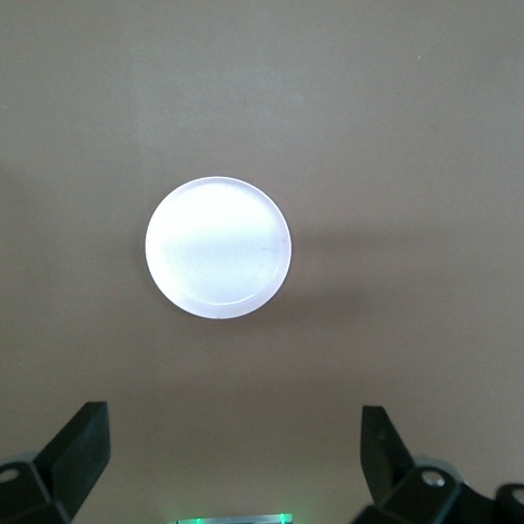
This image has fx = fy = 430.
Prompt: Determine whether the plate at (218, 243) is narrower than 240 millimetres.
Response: Yes

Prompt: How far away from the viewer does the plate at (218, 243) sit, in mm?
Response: 562

